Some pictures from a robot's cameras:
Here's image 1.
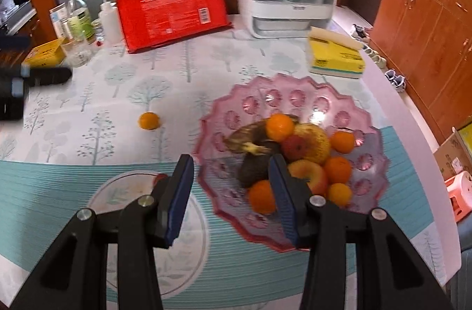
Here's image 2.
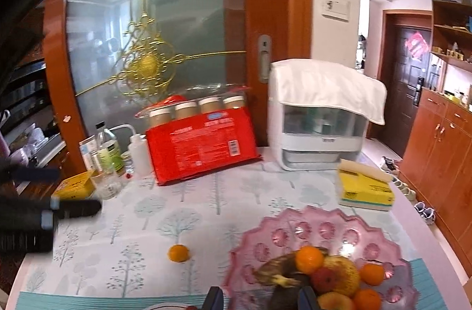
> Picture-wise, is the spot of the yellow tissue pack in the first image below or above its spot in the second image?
above
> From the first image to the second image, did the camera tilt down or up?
up
